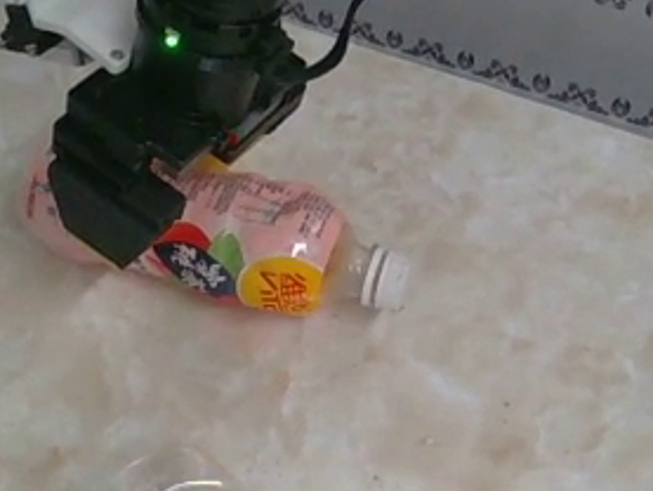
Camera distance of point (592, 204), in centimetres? 57.2 centimetres.
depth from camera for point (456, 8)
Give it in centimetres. 71.1 centimetres.
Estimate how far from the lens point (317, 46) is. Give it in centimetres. 67.6 centimetres.
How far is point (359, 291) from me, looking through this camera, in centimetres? 49.8 centimetres.
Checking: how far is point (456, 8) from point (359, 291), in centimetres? 30.1 centimetres.
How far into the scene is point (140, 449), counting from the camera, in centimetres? 43.1 centimetres.
